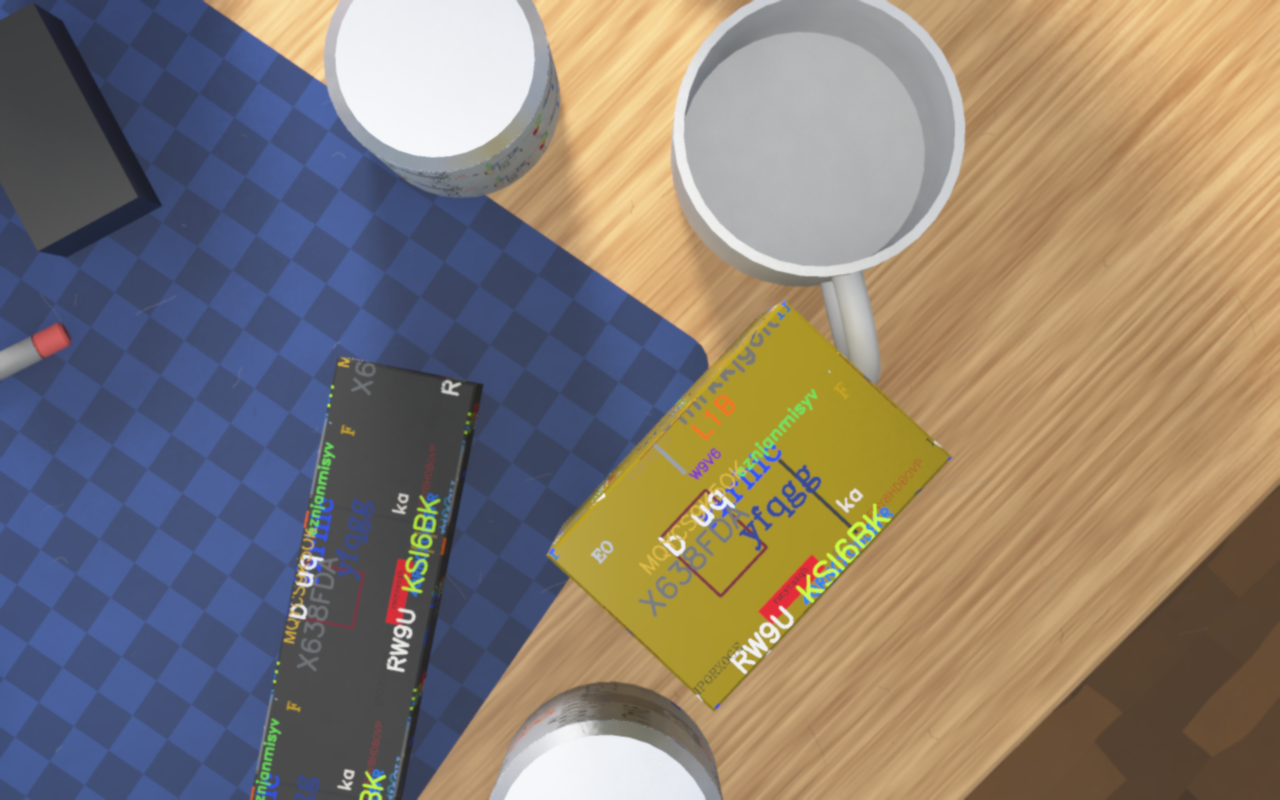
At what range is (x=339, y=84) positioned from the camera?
786 mm

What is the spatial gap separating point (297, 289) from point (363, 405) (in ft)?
0.204

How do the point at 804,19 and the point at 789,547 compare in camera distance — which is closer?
the point at 789,547

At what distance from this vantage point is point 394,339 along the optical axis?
2.980ft

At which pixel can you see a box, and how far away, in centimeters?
(746, 503), 74.4 centimeters

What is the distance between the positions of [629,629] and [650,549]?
23 millimetres

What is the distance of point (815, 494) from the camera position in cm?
74.4

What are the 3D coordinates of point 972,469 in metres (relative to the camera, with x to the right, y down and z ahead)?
(0.112, 0.023, 0.909)

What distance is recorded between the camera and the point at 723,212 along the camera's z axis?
2.967 ft

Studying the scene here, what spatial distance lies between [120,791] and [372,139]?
26.0 centimetres

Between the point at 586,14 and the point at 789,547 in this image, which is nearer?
the point at 789,547

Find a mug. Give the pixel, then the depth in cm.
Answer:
(817, 148), 90.4 cm

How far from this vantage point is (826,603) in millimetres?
910

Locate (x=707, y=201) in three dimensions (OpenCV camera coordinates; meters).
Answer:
(0.023, -0.067, 0.904)

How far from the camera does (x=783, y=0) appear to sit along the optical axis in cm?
81.8

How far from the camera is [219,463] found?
35.78 inches

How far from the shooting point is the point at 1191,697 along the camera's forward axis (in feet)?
5.480

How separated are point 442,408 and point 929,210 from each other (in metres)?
0.171
